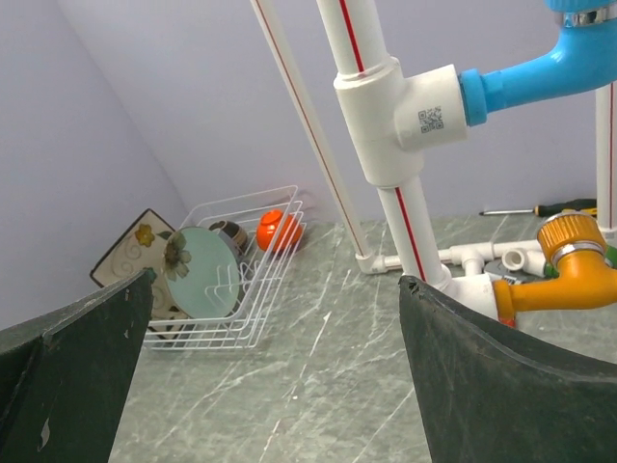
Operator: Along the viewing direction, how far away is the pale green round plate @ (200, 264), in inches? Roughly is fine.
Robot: Depth: 33 inches.
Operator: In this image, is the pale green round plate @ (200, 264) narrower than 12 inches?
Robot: Yes
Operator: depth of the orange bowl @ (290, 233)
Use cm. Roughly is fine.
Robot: Roughly 94 centimetres from the viewpoint.
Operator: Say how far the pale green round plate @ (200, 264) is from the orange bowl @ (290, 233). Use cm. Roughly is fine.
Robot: That's roughly 22 centimetres.
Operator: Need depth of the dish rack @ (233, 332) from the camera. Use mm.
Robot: Its depth is about 821 millimetres.
